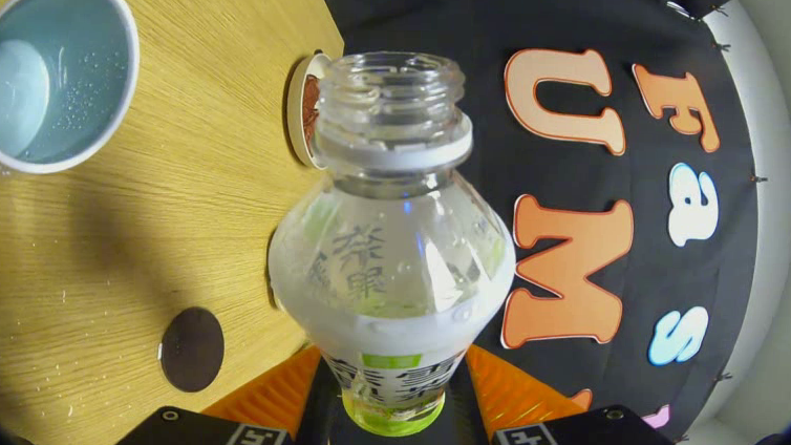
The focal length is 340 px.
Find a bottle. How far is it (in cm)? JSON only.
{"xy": [393, 259], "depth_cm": 7.3}
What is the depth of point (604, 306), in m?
0.624
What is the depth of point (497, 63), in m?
0.741
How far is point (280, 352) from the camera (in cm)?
47.8
